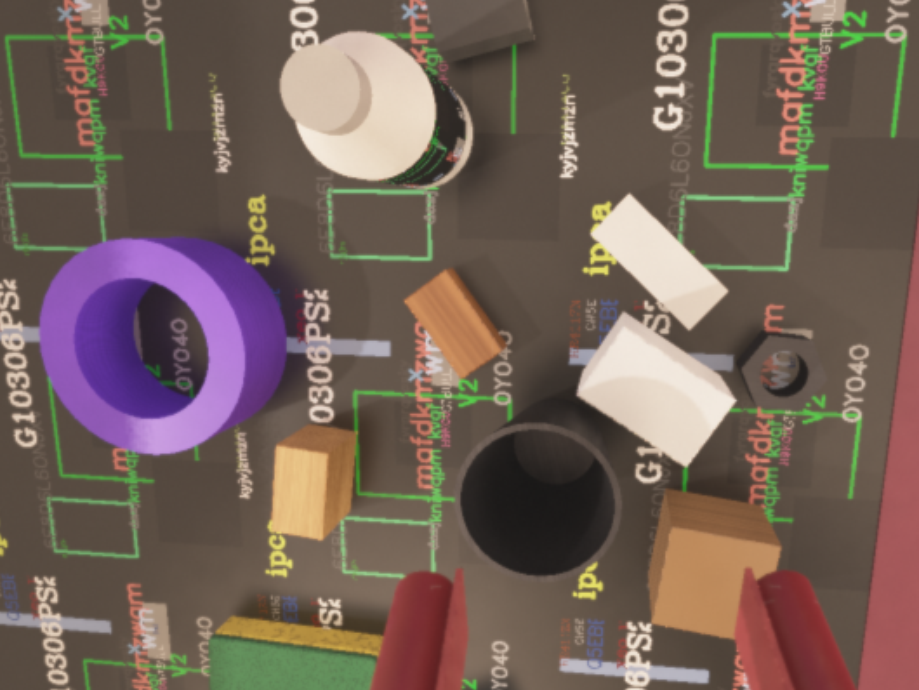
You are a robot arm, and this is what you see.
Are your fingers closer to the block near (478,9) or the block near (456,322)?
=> the block near (456,322)
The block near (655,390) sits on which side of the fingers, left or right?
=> right
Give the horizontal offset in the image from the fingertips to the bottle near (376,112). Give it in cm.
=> left 7.9cm
